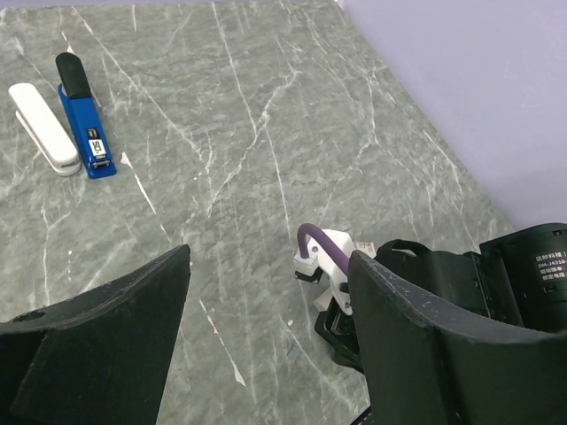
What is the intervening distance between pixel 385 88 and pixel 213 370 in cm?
63.6

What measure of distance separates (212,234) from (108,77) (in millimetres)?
278

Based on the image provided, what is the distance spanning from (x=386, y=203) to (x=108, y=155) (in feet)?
1.380

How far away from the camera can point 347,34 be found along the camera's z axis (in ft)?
2.535

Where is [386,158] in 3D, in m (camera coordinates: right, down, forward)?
(0.190, -0.103, 0.631)

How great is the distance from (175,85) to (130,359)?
1.680 ft

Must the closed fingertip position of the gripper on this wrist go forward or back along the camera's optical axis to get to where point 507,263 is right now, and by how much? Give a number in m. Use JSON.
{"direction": "forward", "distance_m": 0.097}

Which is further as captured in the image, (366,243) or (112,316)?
(366,243)

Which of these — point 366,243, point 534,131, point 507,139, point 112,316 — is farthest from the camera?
point 507,139

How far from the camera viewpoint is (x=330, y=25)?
760 mm

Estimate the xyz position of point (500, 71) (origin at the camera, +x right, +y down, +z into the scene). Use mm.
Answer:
(401, -264, 631)

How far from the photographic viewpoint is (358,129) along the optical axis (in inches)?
25.09

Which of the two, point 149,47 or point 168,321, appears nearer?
point 168,321

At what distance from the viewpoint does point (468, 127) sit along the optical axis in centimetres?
71.2

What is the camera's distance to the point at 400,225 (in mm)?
568

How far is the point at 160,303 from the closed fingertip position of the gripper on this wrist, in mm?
50

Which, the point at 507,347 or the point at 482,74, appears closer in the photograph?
the point at 507,347

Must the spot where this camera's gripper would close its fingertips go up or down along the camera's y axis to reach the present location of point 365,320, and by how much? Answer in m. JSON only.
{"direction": "down", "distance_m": 0.018}

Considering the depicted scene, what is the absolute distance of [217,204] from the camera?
0.466 metres

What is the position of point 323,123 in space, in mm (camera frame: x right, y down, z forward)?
(73, -161, 611)

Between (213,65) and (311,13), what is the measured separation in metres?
0.316

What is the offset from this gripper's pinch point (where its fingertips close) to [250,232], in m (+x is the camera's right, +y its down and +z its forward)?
(-0.037, 0.006, 0.314)

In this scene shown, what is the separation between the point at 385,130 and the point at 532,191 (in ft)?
0.996

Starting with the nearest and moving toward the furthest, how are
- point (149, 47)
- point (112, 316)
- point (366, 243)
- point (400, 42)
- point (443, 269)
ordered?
1. point (112, 316)
2. point (443, 269)
3. point (366, 243)
4. point (149, 47)
5. point (400, 42)

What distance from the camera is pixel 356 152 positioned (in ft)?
1.996

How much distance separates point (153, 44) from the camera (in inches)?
21.69

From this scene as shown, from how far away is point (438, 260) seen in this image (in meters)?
0.219
